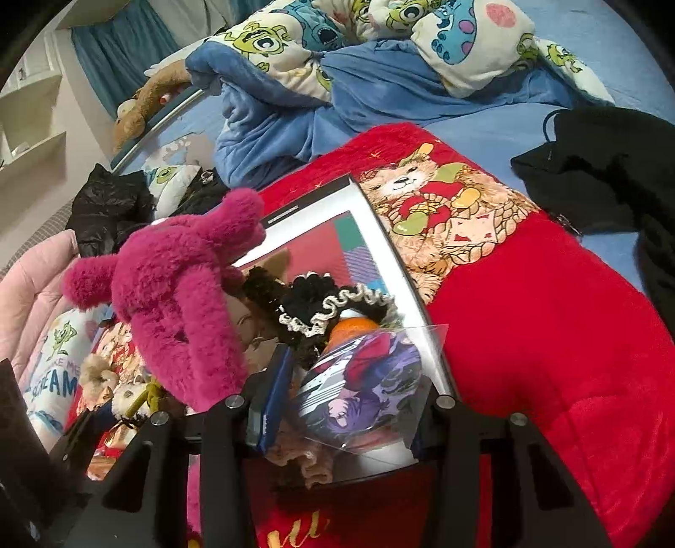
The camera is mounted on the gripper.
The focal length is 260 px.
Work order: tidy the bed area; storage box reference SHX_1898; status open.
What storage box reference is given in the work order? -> The storage box reference given is SHX_1898.
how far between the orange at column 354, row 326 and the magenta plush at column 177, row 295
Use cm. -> 9.9 cm
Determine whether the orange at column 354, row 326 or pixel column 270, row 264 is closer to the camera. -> The orange at column 354, row 326 is closest.
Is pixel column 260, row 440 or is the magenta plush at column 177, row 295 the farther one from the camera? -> I'd go with the magenta plush at column 177, row 295.
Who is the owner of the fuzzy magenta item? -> The photo cannot tell.
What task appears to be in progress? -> The gripper appears to be handling small items at an open box, possibly to sort or store them.
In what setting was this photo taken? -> On a bed with blankets
